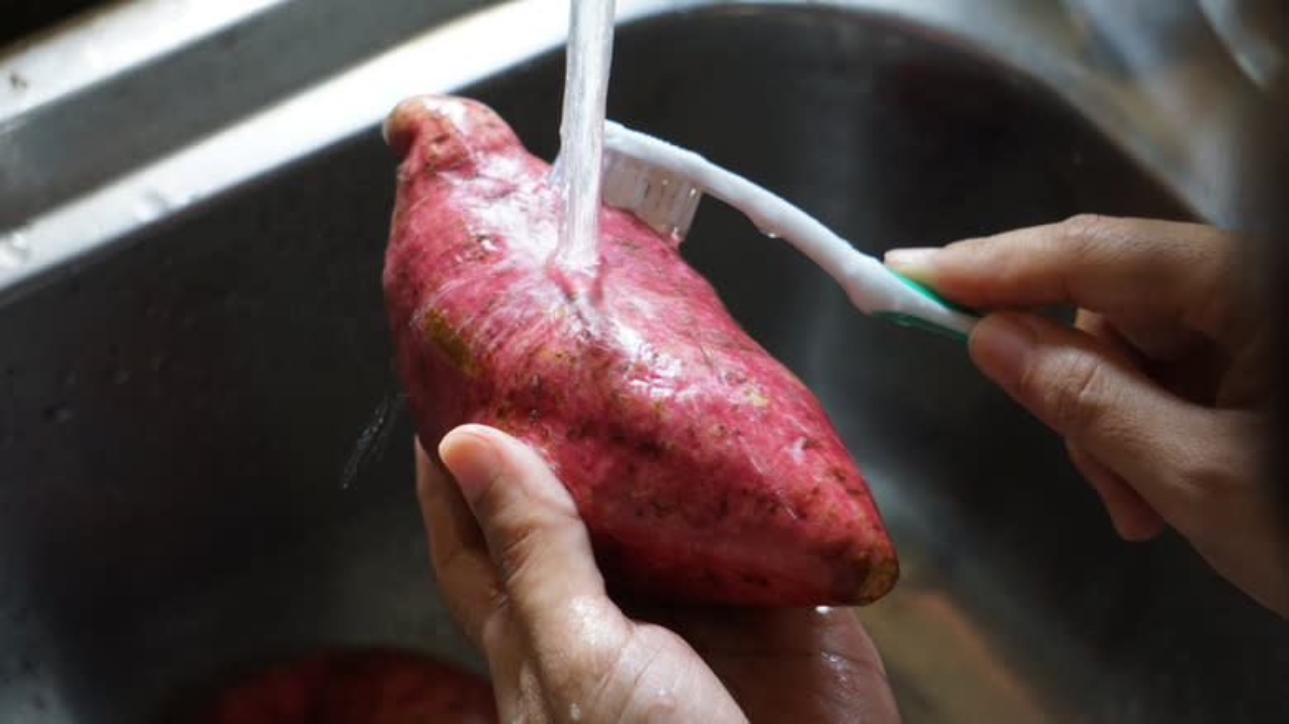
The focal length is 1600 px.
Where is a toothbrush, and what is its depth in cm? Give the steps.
Location: (691, 177)
Edge pixels: (605, 147), (969, 326)
Apparent size = √((969 − 605)² + (326 − 147)²) = 406 px
Actual size ≈ 10.1 cm
Distance from the camera = focal length × actual size / apparent size = 1600 × 10.1 / 406 = 39.8 cm
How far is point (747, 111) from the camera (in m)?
0.515
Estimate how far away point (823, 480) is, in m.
0.351
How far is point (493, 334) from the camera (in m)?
0.369
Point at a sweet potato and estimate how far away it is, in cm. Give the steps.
Location: (617, 379)
Edge pixels: (389, 141), (865, 602)
Apparent size = √((865 − 389)² + (602 − 141)²) = 663 px
Actual size ≈ 14.9 cm
Distance from the camera = focal length × actual size / apparent size = 1600 × 14.9 / 663 = 36.0 cm
